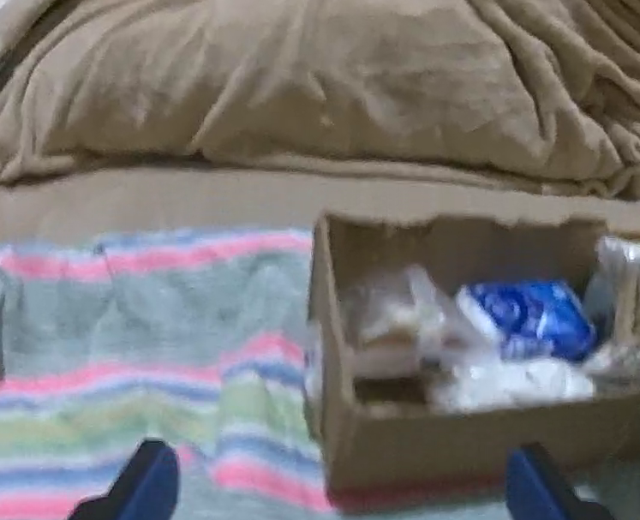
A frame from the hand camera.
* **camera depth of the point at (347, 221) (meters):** 0.268
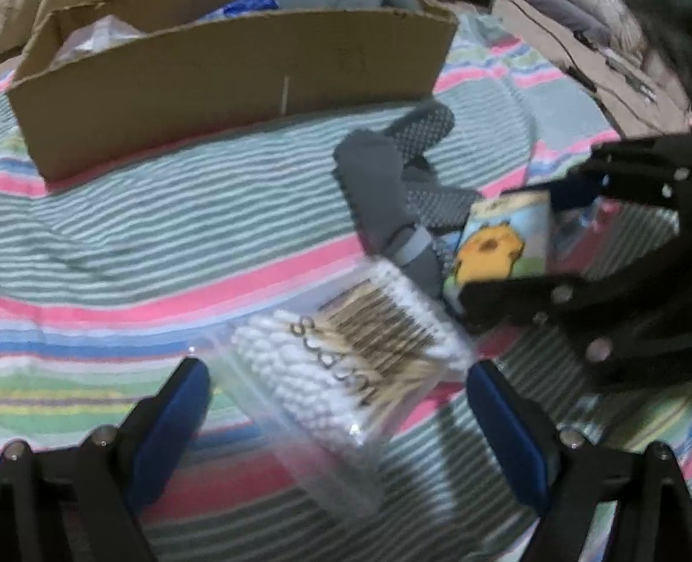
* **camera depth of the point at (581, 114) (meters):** 0.290
